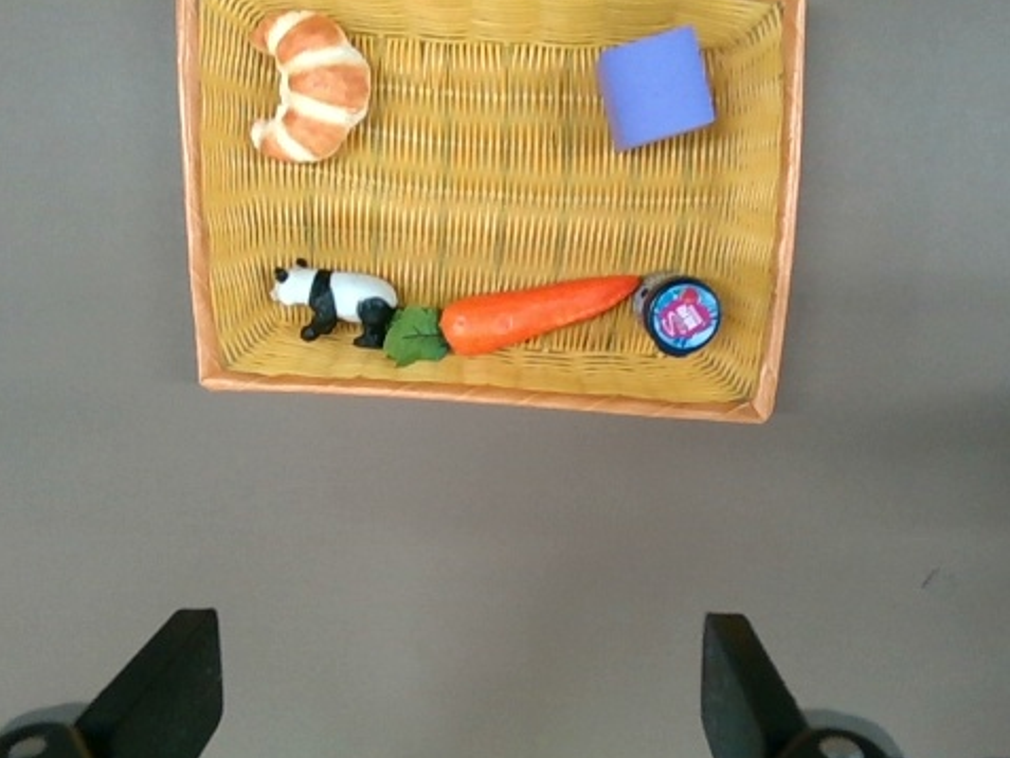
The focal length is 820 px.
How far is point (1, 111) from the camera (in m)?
0.595
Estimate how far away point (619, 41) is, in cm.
56.1
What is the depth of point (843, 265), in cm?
59.9
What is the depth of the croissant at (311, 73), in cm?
52.6
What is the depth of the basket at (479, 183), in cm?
53.2
